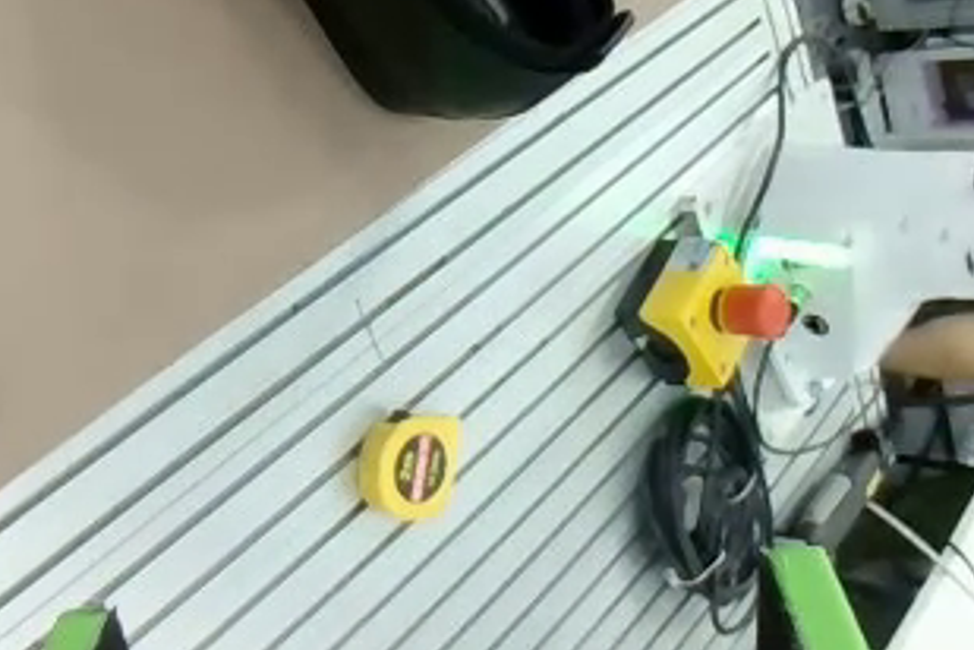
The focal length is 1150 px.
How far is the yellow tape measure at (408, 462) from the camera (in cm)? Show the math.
Real size: about 6.0 cm
Opposite edges: (408, 414), (408, 522)
Size in pixels = 522 - 414 = 108 px
Distance = focal length * real size / size in pixels = 1150 * 6.0 / 108 = 63.9 cm
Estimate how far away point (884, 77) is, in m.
2.788
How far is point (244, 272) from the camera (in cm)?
40.9
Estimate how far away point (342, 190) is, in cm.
43.7
